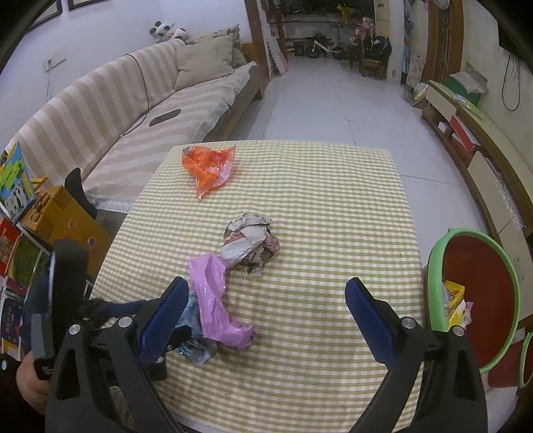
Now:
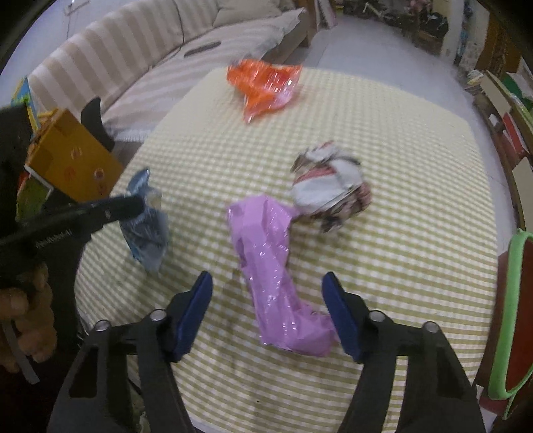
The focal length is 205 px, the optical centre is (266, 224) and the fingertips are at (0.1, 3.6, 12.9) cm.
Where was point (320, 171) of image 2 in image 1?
[236, 236]
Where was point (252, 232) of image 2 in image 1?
[199, 278]
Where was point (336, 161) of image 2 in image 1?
[245, 228]
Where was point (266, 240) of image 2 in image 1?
[207, 281]
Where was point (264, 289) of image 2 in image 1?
[207, 309]
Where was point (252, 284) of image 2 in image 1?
[200, 307]
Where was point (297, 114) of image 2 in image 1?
[235, 187]
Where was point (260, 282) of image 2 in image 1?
[203, 308]
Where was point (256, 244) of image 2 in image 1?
[201, 284]
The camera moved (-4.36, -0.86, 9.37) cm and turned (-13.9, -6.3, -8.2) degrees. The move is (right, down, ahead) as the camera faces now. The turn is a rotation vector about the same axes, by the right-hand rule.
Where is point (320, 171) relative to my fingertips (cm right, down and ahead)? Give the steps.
Match in image 1: (236, 236)
Lens distortion: too large to triangulate
Estimated depth ~ 13.7 cm
Right of the camera ~ 3.8 cm
Down from the camera ~ -3.7 cm
From the fingertips = (right, down, depth) - fingertips = (3.8, -3.7, 13.7) - (0.1, 3.6, 12.9) = (3.7, -7.3, 0.8) cm
Would closing now pinch that exact spot? no
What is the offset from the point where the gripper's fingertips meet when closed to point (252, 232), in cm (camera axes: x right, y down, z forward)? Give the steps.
Match in image 1: (199, 278)
Lens distortion: too large to triangulate
Estimated depth ~ 13.0 cm
Right of the camera = (x - centre x) * depth / focal length = (252 - 266) * 13.0 / 205 = -0.9 cm
Down from the camera = (y - centre y) * depth / focal length = (232 - 224) * 13.0 / 205 = 0.5 cm
From the fingertips = (right, down, depth) - fingertips = (-0.9, 0.5, 13.0) - (0.1, 3.6, 12.9) = (-1.0, -3.1, 0.1) cm
Would closing now pinch that exact spot? no
